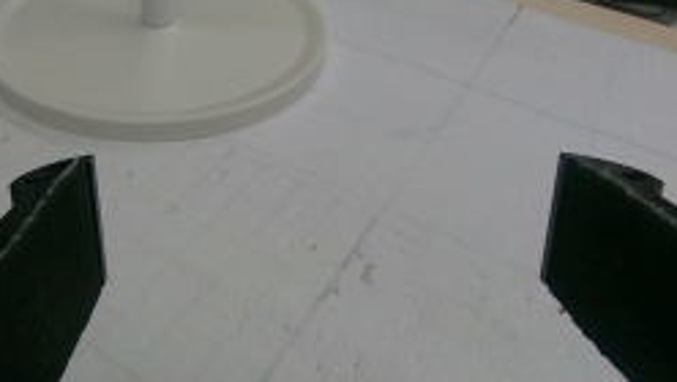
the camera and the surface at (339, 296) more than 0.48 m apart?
no
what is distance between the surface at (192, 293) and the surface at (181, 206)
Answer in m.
0.048 m
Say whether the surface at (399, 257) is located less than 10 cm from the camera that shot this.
no
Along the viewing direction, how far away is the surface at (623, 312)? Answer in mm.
89 mm
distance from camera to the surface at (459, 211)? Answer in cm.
28.5 cm
